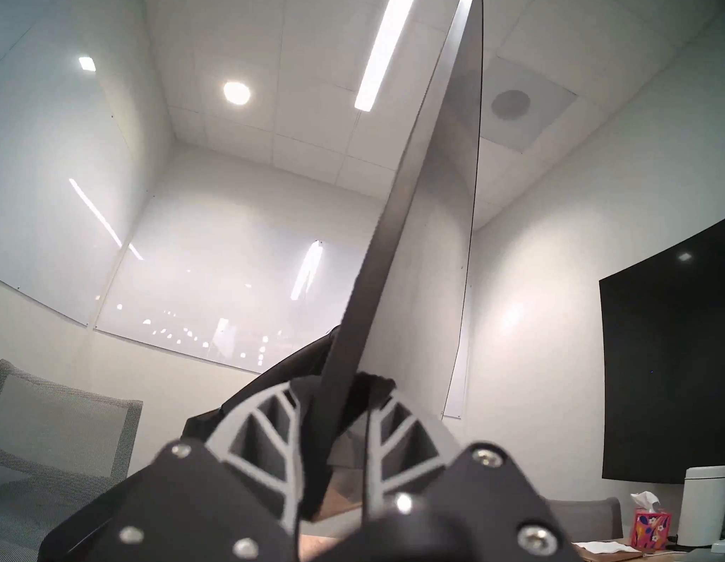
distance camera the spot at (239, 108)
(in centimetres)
about 251.1 cm

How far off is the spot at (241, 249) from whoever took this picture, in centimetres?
about 276.7 cm

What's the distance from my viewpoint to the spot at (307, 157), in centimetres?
about 291.2 cm

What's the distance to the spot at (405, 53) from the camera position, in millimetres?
about 1949 mm

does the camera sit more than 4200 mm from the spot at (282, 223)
no

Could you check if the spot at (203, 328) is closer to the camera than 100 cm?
no

